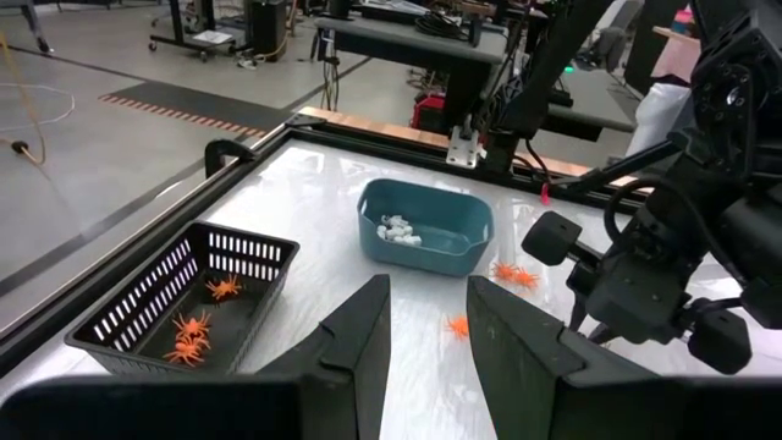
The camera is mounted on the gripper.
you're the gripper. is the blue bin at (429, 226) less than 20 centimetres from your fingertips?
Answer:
No
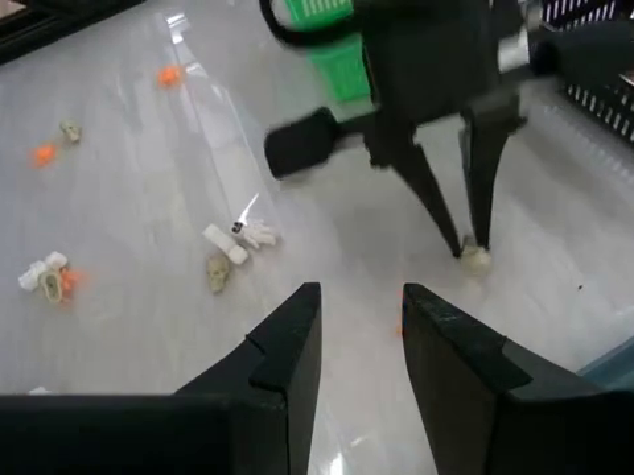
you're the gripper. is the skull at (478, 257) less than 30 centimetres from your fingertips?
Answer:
Yes
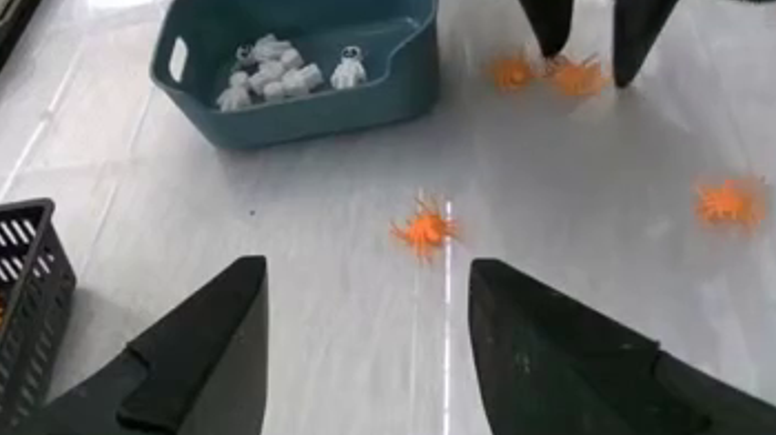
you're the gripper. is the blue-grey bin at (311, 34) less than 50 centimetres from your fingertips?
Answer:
Yes
